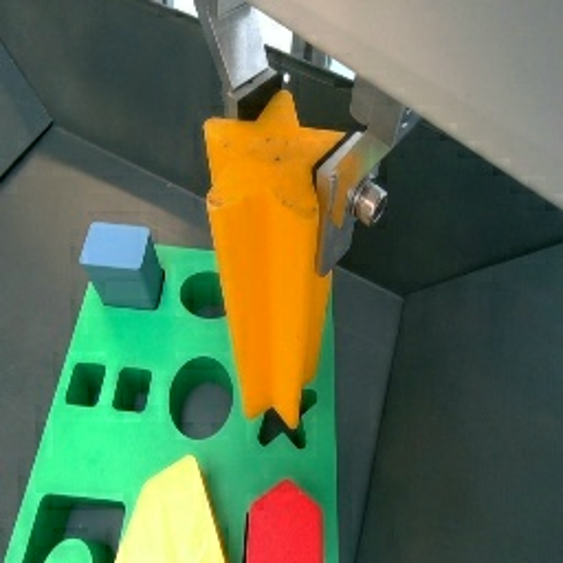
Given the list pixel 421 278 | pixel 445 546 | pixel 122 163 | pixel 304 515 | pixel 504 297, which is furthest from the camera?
pixel 122 163

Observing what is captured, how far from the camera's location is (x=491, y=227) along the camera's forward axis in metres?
0.31

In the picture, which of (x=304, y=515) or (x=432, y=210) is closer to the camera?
(x=304, y=515)

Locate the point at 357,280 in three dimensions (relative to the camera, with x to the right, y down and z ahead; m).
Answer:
(0.095, -0.001, 0.397)

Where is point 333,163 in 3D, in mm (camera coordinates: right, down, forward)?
(20, -31, 120)

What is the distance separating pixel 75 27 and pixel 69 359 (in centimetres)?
27.8

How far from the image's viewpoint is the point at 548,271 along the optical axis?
0.936 ft

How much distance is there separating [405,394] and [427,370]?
0.088ft

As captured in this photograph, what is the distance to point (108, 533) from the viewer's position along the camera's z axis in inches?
10.98

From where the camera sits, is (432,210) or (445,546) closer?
(445,546)

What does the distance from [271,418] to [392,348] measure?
0.500ft

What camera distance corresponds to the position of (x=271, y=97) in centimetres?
15.2

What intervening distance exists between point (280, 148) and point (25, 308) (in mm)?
352

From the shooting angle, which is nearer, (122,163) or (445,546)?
(445,546)

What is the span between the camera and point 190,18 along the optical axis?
0.32 meters

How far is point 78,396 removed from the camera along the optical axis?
293 millimetres

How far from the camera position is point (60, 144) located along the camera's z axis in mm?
452

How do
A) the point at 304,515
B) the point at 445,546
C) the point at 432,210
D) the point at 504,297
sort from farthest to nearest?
the point at 432,210 > the point at 504,297 > the point at 445,546 > the point at 304,515

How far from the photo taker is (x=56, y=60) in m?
0.41

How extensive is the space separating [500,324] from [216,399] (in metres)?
0.26

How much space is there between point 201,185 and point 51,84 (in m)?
0.22

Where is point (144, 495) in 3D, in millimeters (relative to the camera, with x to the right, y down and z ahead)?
(-80, 98, 207)

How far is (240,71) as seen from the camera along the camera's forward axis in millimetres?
140
